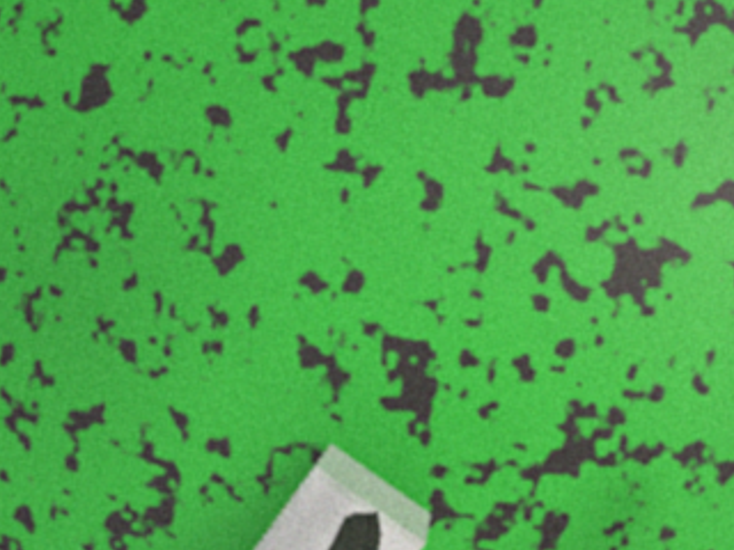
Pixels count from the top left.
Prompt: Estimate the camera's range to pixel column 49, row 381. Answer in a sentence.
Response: It's about 5.6 in away.

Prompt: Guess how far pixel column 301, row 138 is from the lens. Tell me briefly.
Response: 5.2 in or so.

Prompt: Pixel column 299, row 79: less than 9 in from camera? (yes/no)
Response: Yes

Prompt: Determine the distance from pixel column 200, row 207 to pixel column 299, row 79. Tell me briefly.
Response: About 1.1 in, straight-line.

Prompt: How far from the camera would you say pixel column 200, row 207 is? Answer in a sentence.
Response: It's about 5.3 in away.

